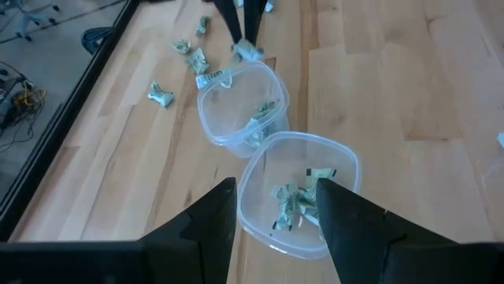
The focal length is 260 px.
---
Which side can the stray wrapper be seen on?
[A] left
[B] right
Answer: A
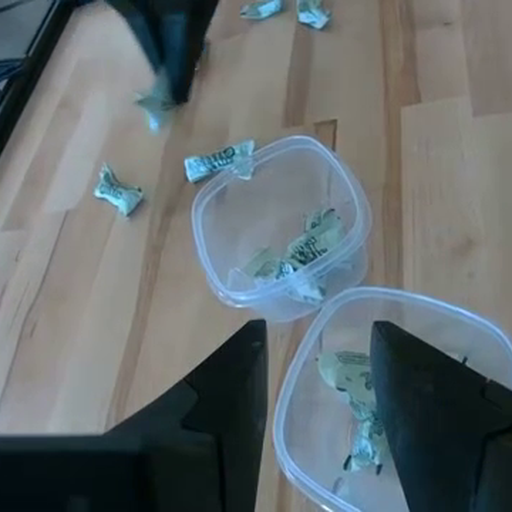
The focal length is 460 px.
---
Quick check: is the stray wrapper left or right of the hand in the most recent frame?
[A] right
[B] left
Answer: B
